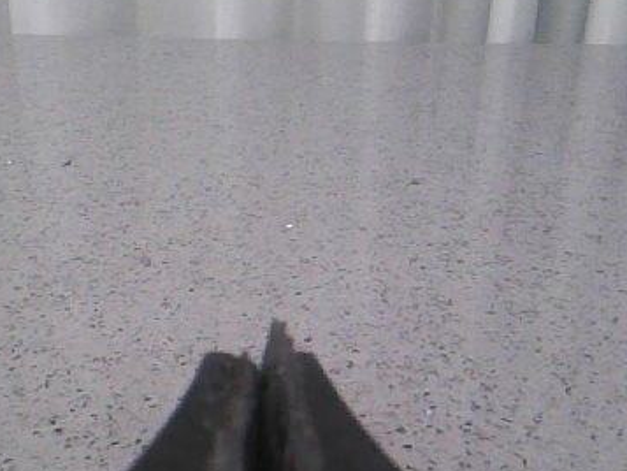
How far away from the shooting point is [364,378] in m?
0.281

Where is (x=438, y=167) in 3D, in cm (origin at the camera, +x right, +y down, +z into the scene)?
(6.6, -3.6, 46.3)

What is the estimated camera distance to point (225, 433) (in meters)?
0.095

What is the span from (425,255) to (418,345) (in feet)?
0.234

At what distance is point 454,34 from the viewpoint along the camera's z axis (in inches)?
30.79

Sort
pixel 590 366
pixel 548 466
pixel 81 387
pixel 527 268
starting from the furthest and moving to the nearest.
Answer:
1. pixel 527 268
2. pixel 590 366
3. pixel 81 387
4. pixel 548 466

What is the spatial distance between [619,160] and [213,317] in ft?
0.913

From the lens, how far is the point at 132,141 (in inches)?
19.11

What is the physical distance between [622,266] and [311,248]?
0.418 feet

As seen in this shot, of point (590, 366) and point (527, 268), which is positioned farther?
point (527, 268)

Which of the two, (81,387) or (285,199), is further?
(285,199)

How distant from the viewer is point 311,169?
17.92 inches

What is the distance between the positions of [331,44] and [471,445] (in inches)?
21.08

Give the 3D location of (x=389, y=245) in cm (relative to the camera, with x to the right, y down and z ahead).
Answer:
(3.2, 0.4, 37.4)

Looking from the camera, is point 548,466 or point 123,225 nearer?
point 548,466

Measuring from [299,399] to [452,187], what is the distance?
347mm

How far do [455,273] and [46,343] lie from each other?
0.162 meters

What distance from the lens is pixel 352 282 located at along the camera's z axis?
0.340 metres

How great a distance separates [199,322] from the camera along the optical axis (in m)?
0.307

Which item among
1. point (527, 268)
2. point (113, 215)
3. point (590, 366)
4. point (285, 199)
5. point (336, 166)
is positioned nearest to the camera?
point (590, 366)

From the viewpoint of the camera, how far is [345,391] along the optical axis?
0.284 meters

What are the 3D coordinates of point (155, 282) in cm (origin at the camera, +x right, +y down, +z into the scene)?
(-6.2, 1.8, 33.2)

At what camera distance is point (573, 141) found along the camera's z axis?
20.32 inches
